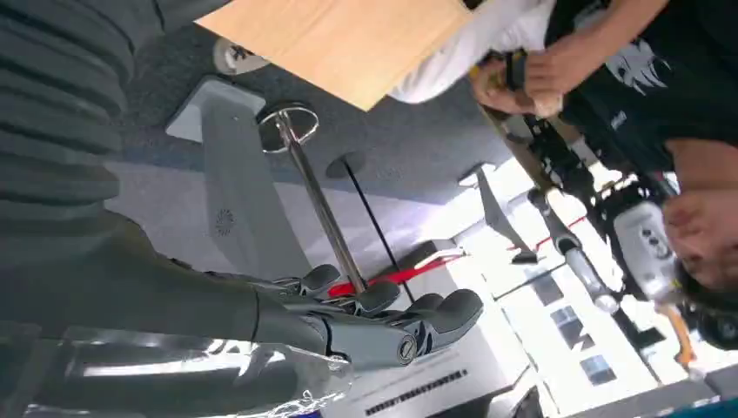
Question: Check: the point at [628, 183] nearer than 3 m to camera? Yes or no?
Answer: yes

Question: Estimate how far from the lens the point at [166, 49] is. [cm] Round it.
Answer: 121

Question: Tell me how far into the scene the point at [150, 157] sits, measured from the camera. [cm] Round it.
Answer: 161

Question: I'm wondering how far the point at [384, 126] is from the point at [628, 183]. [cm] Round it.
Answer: 134

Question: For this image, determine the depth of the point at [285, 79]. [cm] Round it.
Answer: 162

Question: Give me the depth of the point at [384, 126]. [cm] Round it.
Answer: 236

